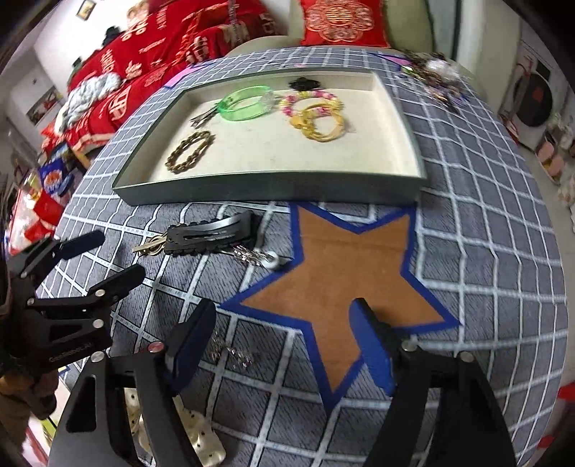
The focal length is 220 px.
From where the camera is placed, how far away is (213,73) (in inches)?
14.49

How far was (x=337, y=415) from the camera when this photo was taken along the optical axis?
0.103m

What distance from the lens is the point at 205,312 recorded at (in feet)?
0.319

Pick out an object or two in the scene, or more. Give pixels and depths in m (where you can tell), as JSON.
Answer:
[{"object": "cream dotted scrunchie", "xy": [194, 431]}, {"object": "grey tray", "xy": [272, 187], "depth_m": 0.158}, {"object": "pearl", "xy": [259, 257], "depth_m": 0.155}, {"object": "small silver chain", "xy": [230, 354]}, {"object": "black hair clip", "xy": [212, 233], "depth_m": 0.165}]

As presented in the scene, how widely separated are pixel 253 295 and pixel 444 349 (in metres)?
0.138

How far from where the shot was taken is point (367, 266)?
0.141 metres

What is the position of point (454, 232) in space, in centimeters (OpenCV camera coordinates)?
(13.9, -1.1, 13.8)

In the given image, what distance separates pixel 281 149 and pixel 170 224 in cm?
12.6

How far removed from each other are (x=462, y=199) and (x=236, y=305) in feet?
0.695

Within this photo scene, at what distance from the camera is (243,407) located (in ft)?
0.373

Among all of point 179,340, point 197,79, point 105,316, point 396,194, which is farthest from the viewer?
point 197,79

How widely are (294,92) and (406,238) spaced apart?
24.1 centimetres

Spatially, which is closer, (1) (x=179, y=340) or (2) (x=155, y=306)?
(1) (x=179, y=340)

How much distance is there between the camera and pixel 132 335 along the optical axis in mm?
145

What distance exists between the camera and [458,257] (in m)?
0.129

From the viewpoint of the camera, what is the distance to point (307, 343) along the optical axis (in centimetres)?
12.7

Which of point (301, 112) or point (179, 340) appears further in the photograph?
point (301, 112)

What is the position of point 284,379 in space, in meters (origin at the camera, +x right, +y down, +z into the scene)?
(0.002, 0.083, 0.119)
